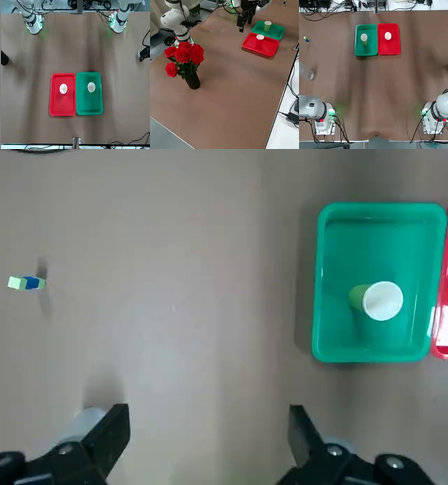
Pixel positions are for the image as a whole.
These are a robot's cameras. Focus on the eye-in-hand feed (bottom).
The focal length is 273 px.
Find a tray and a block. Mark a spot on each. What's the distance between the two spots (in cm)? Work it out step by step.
Tray: pixel (335, 345), depth ≈ 61.8 cm
Block: pixel (27, 283), depth ≈ 53.3 cm
Gap across the image ≈ 65.6 cm
Depth gap = 61.8 - 53.3 = 8.5 cm
Straight-line distance = √(gap across the image² + depth gap²) = √(65.6² + 8.5²) = 66.1 cm
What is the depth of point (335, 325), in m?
0.61
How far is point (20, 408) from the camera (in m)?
0.64
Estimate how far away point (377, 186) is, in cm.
56.3
